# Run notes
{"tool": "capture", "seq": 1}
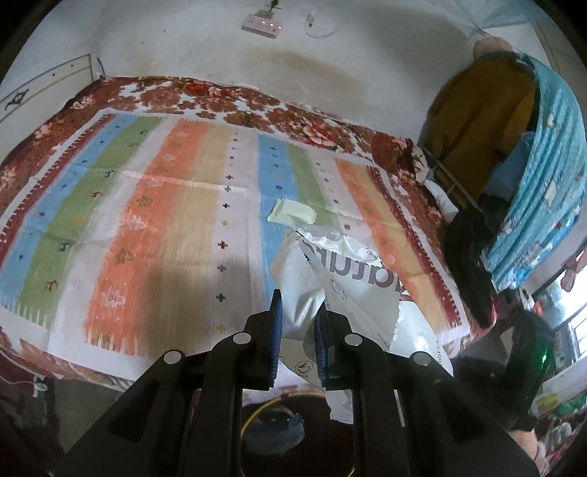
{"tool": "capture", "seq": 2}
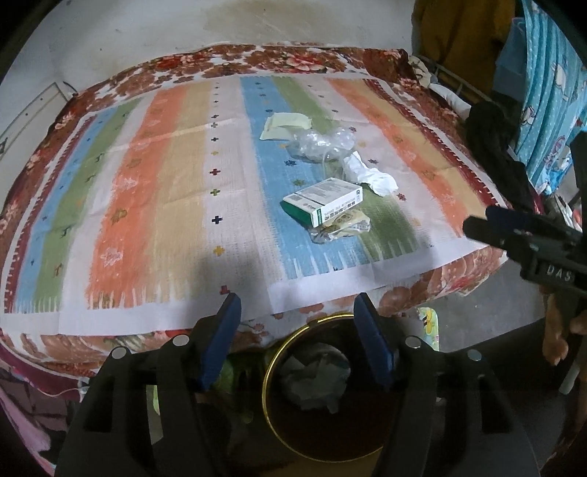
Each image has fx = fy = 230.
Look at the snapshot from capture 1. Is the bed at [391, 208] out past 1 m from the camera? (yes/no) No
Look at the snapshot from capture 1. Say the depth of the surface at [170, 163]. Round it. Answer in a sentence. The depth is 0.52 m.
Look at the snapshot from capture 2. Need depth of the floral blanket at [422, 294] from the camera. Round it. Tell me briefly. Somewhere near 0.35 m.
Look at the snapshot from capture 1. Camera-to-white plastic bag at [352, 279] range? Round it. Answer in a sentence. The camera is 0.14 m from the white plastic bag at [352, 279].
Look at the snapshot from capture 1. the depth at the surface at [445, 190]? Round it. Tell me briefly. Roughly 1.10 m from the viewpoint.
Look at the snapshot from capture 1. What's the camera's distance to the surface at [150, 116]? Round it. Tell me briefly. 0.64 m.
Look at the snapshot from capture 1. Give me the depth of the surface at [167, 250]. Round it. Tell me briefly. About 0.37 m from the camera.
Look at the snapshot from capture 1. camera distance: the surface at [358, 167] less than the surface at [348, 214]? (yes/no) No
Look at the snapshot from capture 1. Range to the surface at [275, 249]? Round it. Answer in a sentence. The surface at [275, 249] sits about 0.48 m away.
